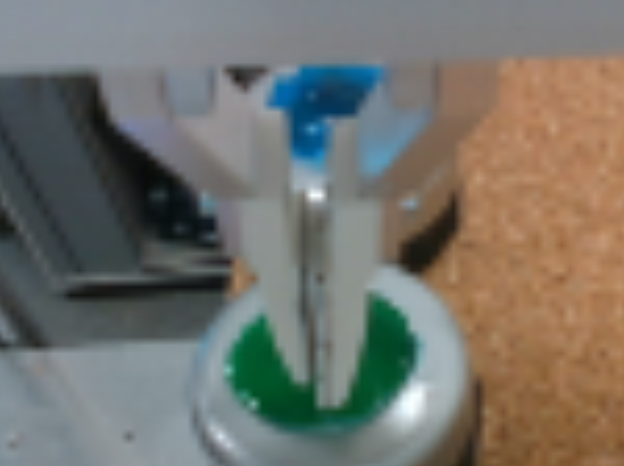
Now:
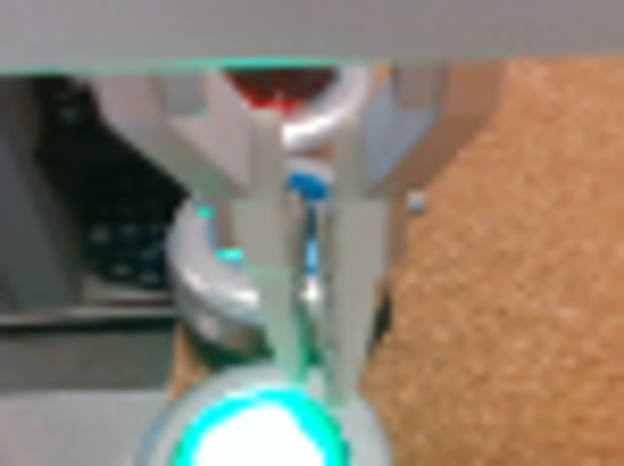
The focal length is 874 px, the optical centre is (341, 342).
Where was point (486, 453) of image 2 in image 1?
[571, 353]
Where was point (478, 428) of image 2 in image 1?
[559, 329]
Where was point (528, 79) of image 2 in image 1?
out of view
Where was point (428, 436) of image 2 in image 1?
[505, 339]
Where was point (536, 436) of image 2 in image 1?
out of view
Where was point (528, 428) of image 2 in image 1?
[615, 328]
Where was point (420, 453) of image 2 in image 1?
[496, 357]
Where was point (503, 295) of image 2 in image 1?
[583, 190]
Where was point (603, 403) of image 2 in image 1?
out of view
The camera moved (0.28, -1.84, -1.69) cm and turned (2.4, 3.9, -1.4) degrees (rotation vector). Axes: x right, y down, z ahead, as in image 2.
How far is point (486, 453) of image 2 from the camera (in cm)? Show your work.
Same point in image 1: (571, 353)
Lens distortion: small
Corrected for the turn = (571, 353) rotated by (-2.4, -3.9, 1.4) degrees = (508, 394)
Parallax in y = 394 − 453 = -59 px
Pixels from centre = 394 − 342 = 52 px
Depth = (focal length × move down − pixels from centre × move ahead) / parallax = (874 × (-1.84) − 52 × (-1.69)) / (-59) = (-1608.16 − (-87.88)) / (-59) = -1520.28 / (-59) = 25.8 cm
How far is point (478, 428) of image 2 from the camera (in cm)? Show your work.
Same point in image 1: (559, 329)
Lens distortion: small
Corrected for the turn = (559, 329) rotated by (-2.4, -3.9, 1.4) degrees = (497, 370)
Parallax in y = 370 − 428 = -58 px
Pixels from centre = 370 − 342 = 28 px
Depth = (focal length × move down − pixels from centre × move ahead) / parallax = (874 × (-1.84) − 28 × (-1.69)) / (-58) = (-1608.16 − (-47.32)) / (-58) = -1560.84 / (-58) = 26.9 cm
